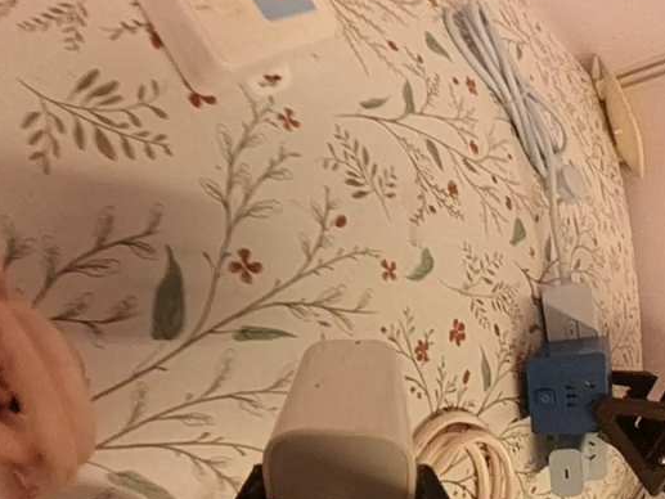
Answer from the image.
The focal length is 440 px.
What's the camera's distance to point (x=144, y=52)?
16.3cm
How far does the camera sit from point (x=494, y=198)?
31.6cm
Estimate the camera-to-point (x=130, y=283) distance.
14.7cm
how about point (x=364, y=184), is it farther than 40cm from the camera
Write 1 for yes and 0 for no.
0
